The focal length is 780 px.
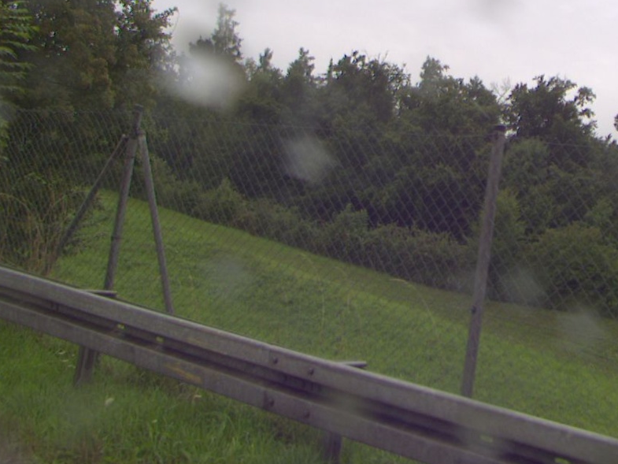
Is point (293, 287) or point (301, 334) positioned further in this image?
point (293, 287)

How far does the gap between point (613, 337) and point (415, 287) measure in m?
13.1

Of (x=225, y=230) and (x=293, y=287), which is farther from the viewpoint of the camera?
(x=225, y=230)

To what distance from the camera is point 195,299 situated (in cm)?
4328

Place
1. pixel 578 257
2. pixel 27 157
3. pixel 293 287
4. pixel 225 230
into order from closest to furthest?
pixel 27 157 < pixel 578 257 < pixel 293 287 < pixel 225 230

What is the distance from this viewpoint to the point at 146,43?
1985cm

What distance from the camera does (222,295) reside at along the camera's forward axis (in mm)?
44073

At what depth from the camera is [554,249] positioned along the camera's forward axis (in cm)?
4245

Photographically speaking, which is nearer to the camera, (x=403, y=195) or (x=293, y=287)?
(x=293, y=287)

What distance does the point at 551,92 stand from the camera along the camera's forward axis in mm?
74513

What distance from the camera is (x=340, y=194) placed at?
7588 cm

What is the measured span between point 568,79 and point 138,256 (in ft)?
153

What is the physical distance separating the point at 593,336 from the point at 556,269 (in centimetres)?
440

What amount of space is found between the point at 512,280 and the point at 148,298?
20.4m

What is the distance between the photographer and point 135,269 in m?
49.7

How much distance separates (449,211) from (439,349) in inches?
1542

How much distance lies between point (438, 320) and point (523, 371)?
7351mm

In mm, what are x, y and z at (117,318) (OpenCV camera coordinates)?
(-9021, 4013, 39713)

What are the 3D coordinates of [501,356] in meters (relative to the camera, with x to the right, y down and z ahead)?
(8.49, 5.31, 33.61)

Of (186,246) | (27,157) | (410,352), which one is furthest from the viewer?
(186,246)

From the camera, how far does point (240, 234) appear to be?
59435mm

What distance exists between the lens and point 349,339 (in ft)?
118

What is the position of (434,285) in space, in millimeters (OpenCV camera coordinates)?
(7961, 3274, 48626)
